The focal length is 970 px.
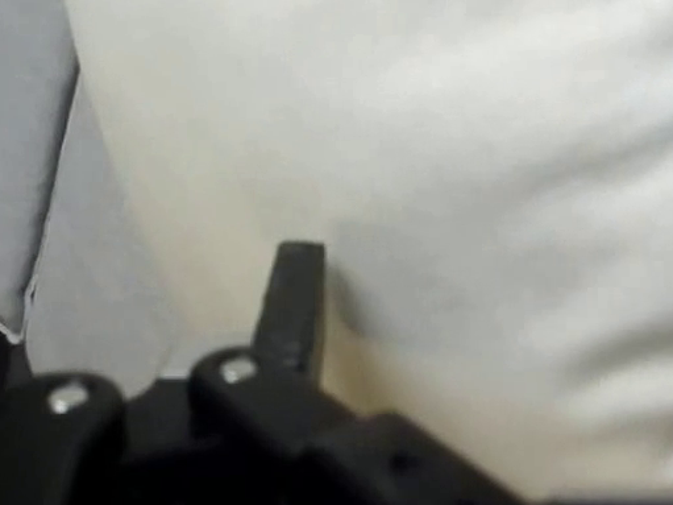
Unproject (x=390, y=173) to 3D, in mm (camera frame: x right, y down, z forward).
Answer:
(9, -13, 153)

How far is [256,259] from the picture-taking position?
0.182 m

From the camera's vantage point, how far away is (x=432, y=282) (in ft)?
0.508

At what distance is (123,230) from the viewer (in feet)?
1.635

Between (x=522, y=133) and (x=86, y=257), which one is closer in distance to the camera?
(x=522, y=133)

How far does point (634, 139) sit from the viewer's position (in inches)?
5.21

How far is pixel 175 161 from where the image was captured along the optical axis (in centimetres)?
19.2

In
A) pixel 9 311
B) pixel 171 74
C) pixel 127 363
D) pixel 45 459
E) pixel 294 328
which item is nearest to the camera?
pixel 45 459

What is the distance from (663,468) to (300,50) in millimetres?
86

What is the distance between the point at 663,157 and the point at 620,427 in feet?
0.131

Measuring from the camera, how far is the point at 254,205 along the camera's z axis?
0.585ft

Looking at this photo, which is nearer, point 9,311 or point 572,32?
point 572,32

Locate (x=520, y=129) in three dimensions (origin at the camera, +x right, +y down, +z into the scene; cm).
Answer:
(2.7, -1.8, 13.8)

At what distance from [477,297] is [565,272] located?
1.6cm

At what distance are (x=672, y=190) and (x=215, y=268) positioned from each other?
0.094 metres

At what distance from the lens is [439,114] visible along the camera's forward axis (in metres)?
0.145

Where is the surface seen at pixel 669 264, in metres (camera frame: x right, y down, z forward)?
(0.047, 0.002, 0.133)

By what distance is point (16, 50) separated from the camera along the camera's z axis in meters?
0.556

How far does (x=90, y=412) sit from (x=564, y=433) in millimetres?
73

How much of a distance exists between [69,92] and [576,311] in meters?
0.457

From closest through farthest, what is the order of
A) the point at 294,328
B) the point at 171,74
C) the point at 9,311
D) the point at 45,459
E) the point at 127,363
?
the point at 45,459 < the point at 294,328 < the point at 171,74 < the point at 127,363 < the point at 9,311

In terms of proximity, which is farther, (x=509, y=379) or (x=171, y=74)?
(x=171, y=74)

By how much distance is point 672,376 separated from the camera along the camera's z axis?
0.137m
